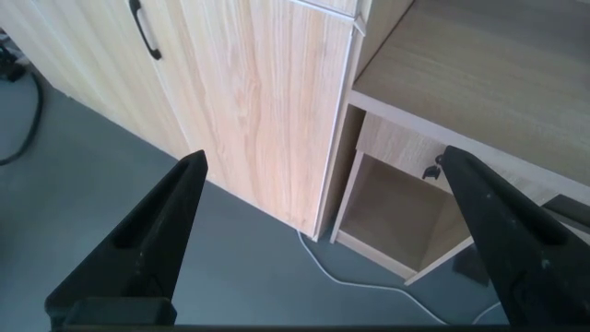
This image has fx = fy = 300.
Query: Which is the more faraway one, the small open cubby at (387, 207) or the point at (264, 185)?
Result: small open cubby at (387, 207)
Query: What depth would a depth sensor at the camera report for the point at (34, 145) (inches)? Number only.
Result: 47.2
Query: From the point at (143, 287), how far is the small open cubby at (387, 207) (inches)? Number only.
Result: 37.5
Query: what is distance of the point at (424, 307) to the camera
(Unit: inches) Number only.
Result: 37.7
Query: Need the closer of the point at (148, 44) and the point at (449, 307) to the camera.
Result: point at (148, 44)
